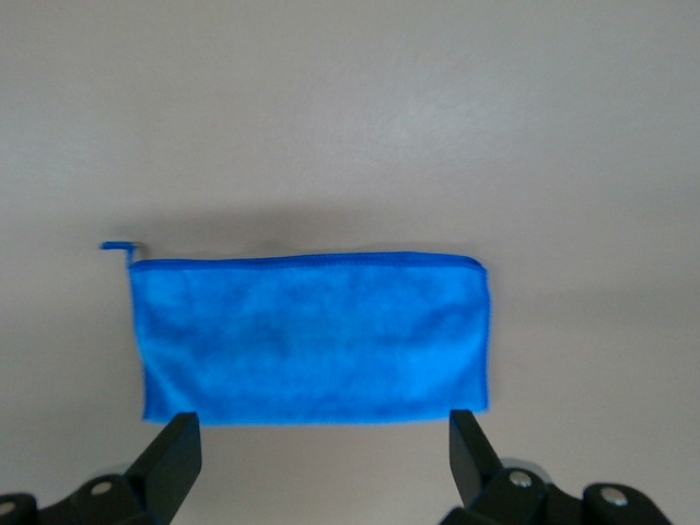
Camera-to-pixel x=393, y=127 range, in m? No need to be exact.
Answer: about 0.31 m
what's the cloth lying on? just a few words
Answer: a plain, pale greyish surface
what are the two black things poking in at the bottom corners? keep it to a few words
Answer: the gripper's fingers
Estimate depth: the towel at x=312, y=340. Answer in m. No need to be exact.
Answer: about 0.34 m
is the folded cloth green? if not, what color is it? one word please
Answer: blue
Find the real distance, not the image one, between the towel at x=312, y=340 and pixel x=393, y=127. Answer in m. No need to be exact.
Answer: about 0.18 m
